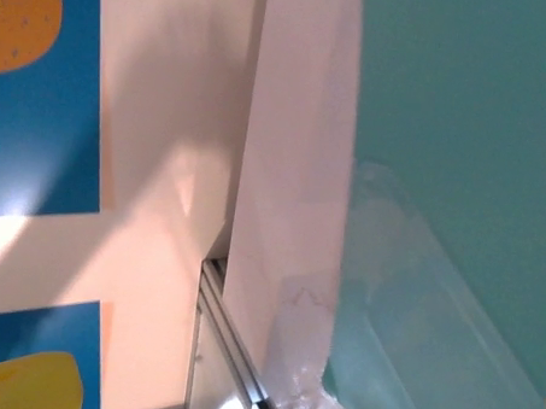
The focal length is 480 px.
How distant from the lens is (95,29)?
1.462 feet

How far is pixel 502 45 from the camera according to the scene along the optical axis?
193 mm

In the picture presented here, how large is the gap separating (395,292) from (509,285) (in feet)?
0.258

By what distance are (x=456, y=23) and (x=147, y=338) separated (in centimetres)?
56.5

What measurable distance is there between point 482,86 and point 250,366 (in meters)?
0.377

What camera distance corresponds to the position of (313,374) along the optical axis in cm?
36.1

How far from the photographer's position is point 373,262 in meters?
0.285

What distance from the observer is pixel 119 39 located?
0.457 m

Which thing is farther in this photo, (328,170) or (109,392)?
(109,392)

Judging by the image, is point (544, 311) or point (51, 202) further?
point (51, 202)

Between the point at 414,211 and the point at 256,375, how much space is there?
11.55 inches

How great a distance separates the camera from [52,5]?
0.424 metres

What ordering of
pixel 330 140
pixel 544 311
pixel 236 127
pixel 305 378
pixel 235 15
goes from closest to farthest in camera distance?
pixel 544 311 → pixel 330 140 → pixel 305 378 → pixel 235 15 → pixel 236 127

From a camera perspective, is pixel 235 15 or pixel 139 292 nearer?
pixel 235 15

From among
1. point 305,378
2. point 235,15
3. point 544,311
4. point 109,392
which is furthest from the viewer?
point 109,392

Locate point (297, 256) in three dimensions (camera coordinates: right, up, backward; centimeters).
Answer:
(2.0, -4.1, -37.9)

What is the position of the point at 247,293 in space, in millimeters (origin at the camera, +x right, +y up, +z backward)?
(-25, -90, -481)

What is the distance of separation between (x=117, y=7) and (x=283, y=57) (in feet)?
0.567

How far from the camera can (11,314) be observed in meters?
0.551

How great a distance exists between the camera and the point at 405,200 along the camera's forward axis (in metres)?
0.254

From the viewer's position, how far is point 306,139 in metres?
0.357

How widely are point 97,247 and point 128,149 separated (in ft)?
0.409

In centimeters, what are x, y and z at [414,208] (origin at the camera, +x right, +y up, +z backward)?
(7.5, -0.2, -24.8)
